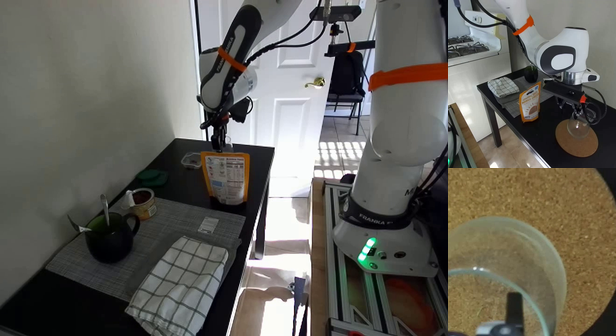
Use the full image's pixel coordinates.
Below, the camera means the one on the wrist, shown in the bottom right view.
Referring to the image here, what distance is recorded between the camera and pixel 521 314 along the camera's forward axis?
13.9 cm

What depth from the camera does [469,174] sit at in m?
0.239

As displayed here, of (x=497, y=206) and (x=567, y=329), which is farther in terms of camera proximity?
(x=567, y=329)

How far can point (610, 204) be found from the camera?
0.779ft

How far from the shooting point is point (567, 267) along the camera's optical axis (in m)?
0.251

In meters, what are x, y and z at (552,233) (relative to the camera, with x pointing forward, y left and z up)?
(0.245, -0.015, 0.013)

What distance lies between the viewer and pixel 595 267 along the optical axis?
0.250 metres

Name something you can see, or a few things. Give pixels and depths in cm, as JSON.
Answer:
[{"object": "cork mat", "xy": [499, 171], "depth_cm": 23.7}]

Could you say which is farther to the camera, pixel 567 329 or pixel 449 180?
pixel 567 329

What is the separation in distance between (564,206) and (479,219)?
0.203 feet

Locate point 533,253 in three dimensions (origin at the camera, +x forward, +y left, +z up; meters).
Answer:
(0.217, -0.001, -0.001)

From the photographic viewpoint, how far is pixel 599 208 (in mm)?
239

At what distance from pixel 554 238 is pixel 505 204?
1.70 inches

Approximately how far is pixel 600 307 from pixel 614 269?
32mm

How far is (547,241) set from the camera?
24.3 cm

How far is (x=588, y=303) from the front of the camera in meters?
0.258

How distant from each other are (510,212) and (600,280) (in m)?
0.083
